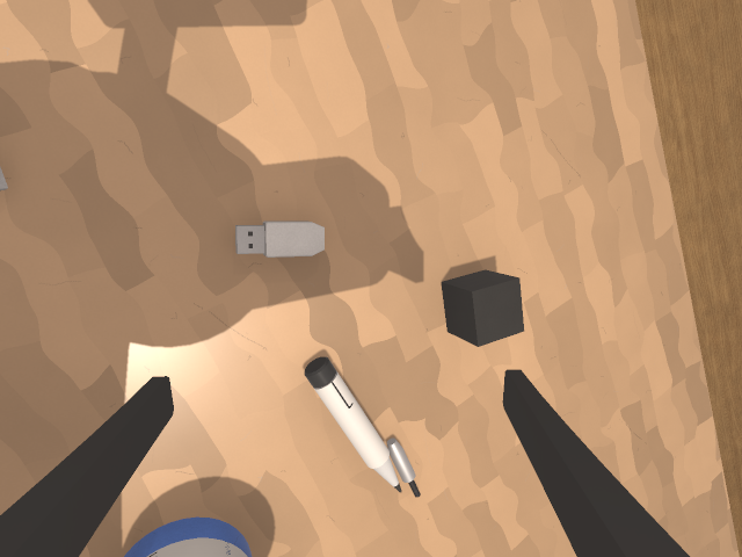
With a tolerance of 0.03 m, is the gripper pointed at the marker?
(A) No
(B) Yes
(A)

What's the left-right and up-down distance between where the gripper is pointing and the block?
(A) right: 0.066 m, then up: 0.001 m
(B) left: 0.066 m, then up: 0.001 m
(A)

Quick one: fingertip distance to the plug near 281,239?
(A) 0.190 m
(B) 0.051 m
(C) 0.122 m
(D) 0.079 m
(D)

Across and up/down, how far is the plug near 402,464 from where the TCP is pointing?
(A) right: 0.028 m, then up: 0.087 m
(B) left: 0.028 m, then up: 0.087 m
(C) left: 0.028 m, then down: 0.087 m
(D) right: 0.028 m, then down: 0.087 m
(D)

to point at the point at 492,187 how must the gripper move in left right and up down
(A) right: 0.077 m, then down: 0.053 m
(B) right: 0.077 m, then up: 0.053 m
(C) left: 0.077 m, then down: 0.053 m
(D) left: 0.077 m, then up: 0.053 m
(B)

